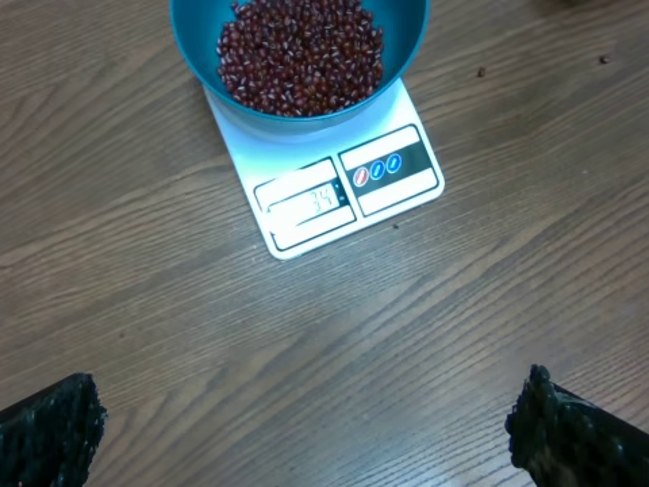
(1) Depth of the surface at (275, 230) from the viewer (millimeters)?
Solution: about 349 mm
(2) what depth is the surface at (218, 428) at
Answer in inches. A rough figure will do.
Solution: about 14 in
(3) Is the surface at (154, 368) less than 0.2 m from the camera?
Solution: nope
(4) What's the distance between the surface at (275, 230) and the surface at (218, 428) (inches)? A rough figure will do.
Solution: about 6 in
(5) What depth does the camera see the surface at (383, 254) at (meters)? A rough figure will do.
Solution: about 0.37 m
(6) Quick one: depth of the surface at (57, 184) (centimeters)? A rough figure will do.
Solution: about 37 cm
